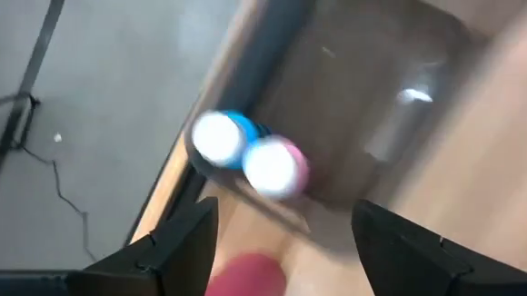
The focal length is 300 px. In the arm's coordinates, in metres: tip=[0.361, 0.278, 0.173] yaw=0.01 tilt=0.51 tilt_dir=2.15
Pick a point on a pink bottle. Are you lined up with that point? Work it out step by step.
Pink bottle: at (274, 165)
Spot straight below the gripper: (322, 201)
Offset right in the picture ≈ -0.014 m
Offset up in the picture ≈ 0.023 m
Picture right, in the arm's axes = (cos(yaw), sin(yaw)) = (cos(0.01), sin(0.01)) = (1.000, 0.010)
Picture up, in the arm's axes = (-sin(yaw), cos(yaw)) = (-0.010, 1.000)
Move = offset right × picture right + offset up × picture up = -0.014 × (1.000, 0.010) + 0.023 × (-0.010, 1.000) = (-0.014, 0.023) m
Target = tip + move = (0.361, 0.278) + (-0.014, 0.023) = (0.347, 0.301) m
Length of the move = √((-0.014)² + 0.023²) = 0.027 m
Lined up (within 0.02 m)? 0.027 ≥ 0.02, so no
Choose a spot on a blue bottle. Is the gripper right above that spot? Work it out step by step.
Blue bottle: at (225, 139)
Spot straight below the gripper: (322, 201)
Offset right in the picture ≈ -0.040 m
Offset up in the picture ≈ 0.037 m
Picture right, in the arm's axes = (cos(yaw), sin(yaw)) = (cos(0.01), sin(0.01)) = (1.000, 0.010)
Picture up, in the arm's axes = (-sin(yaw), cos(yaw)) = (-0.010, 1.000)
Move = offset right × picture right + offset up × picture up = -0.040 × (1.000, 0.010) + 0.037 × (-0.010, 1.000) = (-0.040, 0.037) m
Target = tip + move = (0.361, 0.278) + (-0.040, 0.037) = (0.321, 0.315) m
Length of the move = √((-0.040)² + 0.037²) = 0.054 m
Lined up (within 0.02 m)? 0.054 ≥ 0.02, so no
